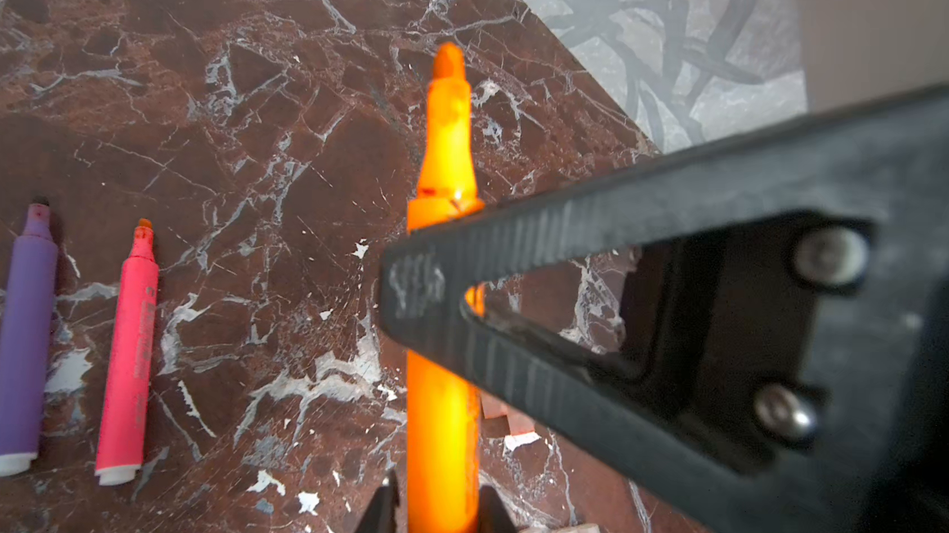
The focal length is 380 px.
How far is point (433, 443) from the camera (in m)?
0.083
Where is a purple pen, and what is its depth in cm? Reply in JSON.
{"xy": [20, 342], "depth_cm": 16.3}
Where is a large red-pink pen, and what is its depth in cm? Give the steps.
Pixel: (129, 353)
Endpoints: (116, 484), (150, 223)
Size in the image = √((150 − 116)² + (484 − 223)²) = 263 px
Real size ≈ 12.0 cm
Depth = focal length × real size ÷ size in the image = 380 × 12.0 ÷ 263 = 17.3 cm
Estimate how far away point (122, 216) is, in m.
0.210
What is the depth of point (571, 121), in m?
0.419
